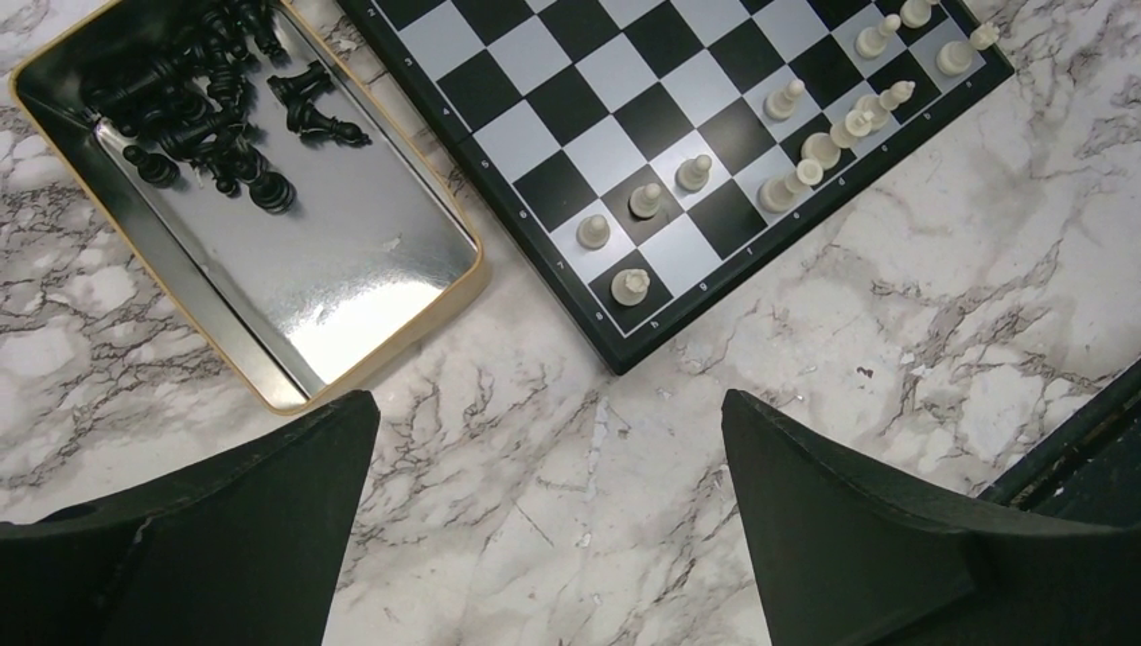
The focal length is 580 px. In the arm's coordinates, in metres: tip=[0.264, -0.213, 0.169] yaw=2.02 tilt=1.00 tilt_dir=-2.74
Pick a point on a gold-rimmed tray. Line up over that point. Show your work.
Gold-rimmed tray: pixel (404, 290)
Where the gripper would land: (537, 403)
Offset right in the picture ≈ -0.067 m
Offset up in the picture ≈ 0.058 m
Picture right, in the arm's axes = (cos(yaw), sin(yaw)) = (cos(2.02), sin(2.02)) = (-0.434, 0.901)
Picture up, in the arm's axes = (-sin(yaw), cos(yaw)) = (-0.901, -0.434)
Move = offset right × picture right + offset up × picture up = -0.067 × (-0.434, 0.901) + 0.058 × (-0.901, -0.434) = (-0.023, -0.086) m
Goal = tip + move = (0.264, -0.213) + (-0.023, -0.086) = (0.241, -0.299) m
Length of the move = √((-0.023)² + (-0.086)²) = 0.089 m
Lined up before moving (within 0.02 m)? 0.089 ≥ 0.02, so no
